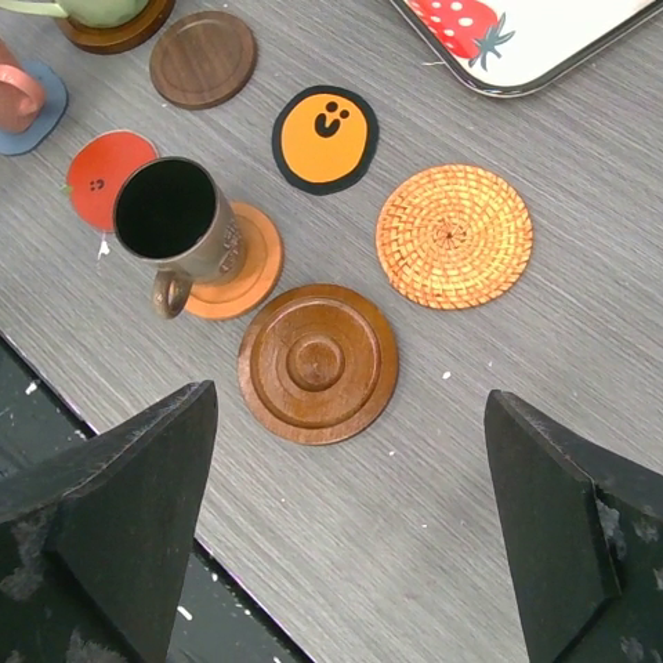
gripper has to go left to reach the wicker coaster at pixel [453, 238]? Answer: No.
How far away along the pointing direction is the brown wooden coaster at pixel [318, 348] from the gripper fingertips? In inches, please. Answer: Roughly 6.6 inches ahead of the tips.
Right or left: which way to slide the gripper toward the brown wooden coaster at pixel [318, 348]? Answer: Confirmed: left.
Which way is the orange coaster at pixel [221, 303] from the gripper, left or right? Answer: I'd say left.
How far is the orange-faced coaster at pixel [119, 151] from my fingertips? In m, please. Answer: 0.409 meters away.
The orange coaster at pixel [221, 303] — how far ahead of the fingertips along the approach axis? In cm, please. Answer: Looks like 20.4 centimeters.
